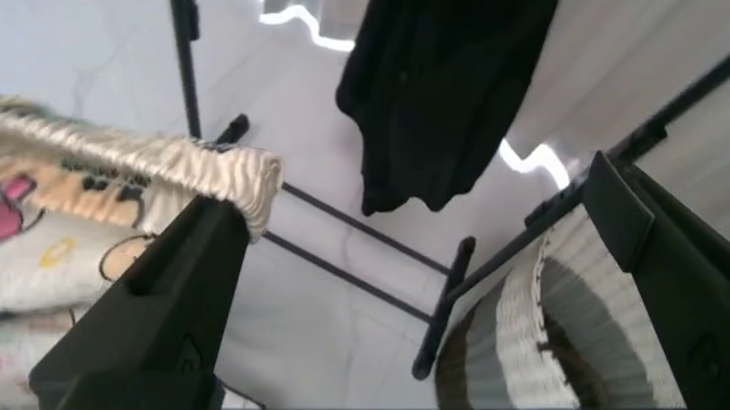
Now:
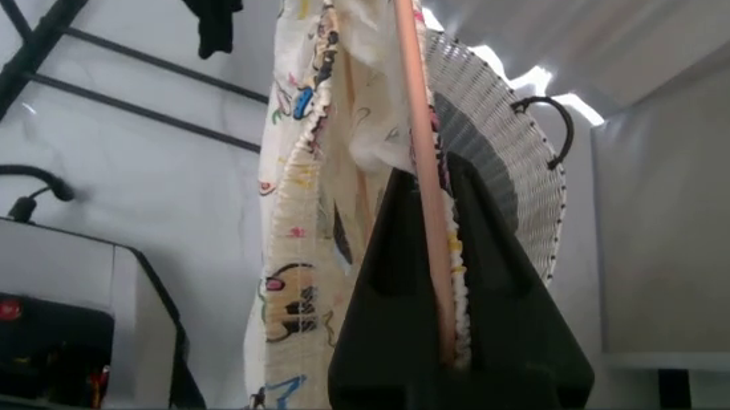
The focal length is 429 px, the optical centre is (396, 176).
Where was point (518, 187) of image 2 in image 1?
[660, 392]
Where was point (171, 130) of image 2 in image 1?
[298, 258]
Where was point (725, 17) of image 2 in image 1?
out of view
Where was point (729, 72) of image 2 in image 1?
out of view
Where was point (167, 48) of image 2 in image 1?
[307, 177]
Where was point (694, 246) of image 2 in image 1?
out of view
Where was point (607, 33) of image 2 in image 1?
out of view
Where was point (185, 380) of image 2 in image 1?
out of view
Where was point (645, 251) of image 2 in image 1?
out of view
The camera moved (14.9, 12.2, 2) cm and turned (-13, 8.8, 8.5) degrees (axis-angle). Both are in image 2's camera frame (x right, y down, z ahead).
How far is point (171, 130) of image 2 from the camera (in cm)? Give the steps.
Match in image 1: (298, 258)
Lens distortion: small
Corrected for the turn = (298, 258) rotated by (13, -8.8, -8.5) degrees = (235, 180)
Disparity in x = 235 - 171 = 64 px
Pixels from centre = 235 - 396 = -161 px
Depth = (focal length * move right - pixels from centre * move ahead) / disparity = (429 * 14.9 - (-161) * 2) / 64 = (6392.1 - (-322)) / 64 = 6714.1 / 64 = 104.9 cm
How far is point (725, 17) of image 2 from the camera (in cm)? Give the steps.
Match in image 1: out of view, so can't triangulate
Depth by eye ≈ 109.3 cm
